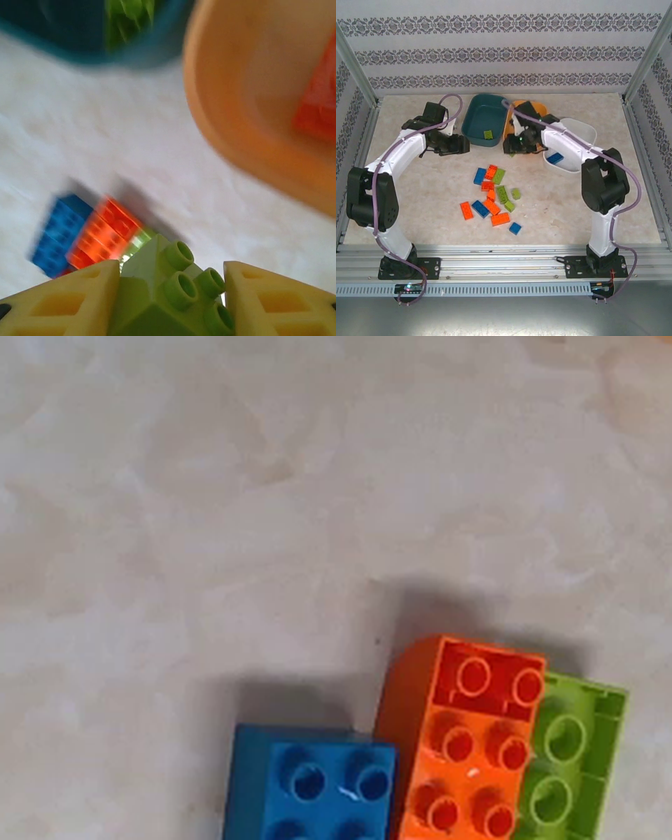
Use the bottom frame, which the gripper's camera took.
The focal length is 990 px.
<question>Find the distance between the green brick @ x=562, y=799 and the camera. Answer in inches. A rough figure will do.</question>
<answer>10 inches</answer>
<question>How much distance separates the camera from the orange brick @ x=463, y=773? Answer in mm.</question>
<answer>232 millimeters</answer>
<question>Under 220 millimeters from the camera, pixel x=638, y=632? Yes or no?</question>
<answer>no</answer>
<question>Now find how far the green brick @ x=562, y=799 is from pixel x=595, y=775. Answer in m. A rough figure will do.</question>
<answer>0.01 meters</answer>
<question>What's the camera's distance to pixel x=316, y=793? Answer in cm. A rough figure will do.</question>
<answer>21 centimeters</answer>
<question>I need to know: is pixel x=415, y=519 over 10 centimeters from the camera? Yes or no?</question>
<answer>yes</answer>
